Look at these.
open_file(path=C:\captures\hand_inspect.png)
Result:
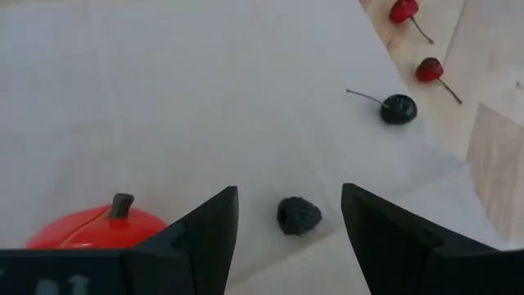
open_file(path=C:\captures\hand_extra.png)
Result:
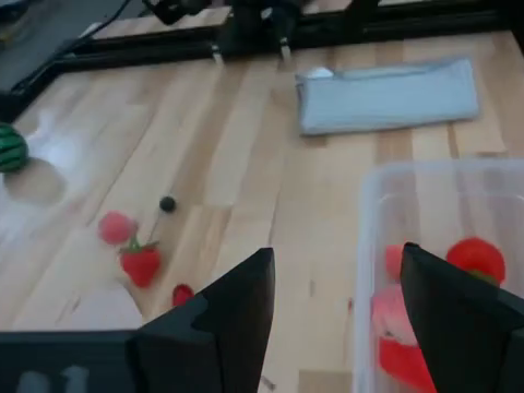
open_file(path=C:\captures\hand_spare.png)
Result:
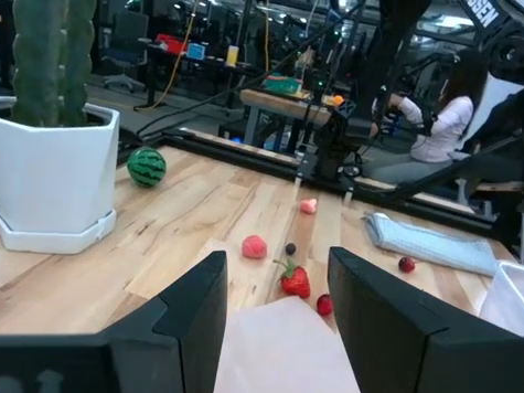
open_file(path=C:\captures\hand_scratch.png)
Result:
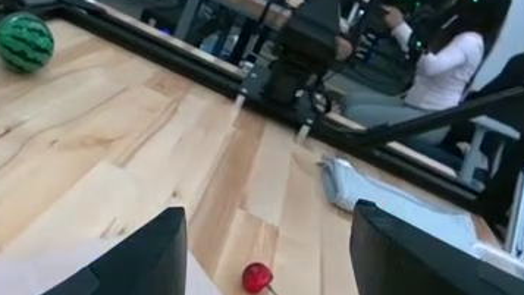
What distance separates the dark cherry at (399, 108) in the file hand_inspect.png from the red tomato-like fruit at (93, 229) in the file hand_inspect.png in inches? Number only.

8.2

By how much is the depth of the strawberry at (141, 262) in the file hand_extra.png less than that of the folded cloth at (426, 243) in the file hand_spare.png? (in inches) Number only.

10.7

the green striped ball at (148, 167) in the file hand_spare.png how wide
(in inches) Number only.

2.4

